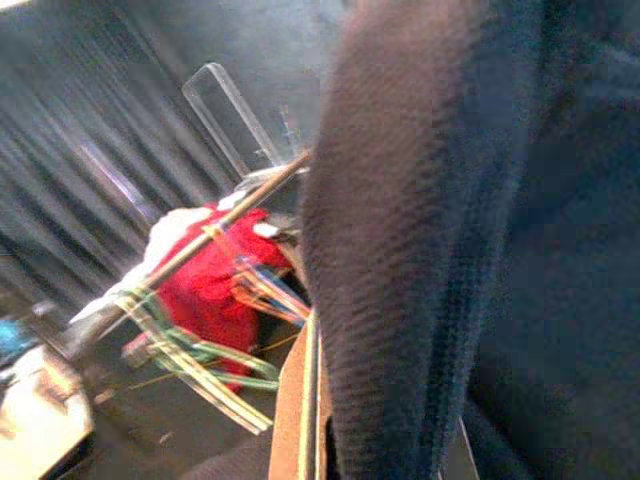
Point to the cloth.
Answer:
(430,249)

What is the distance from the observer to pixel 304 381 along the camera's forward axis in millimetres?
73

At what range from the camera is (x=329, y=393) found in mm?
67
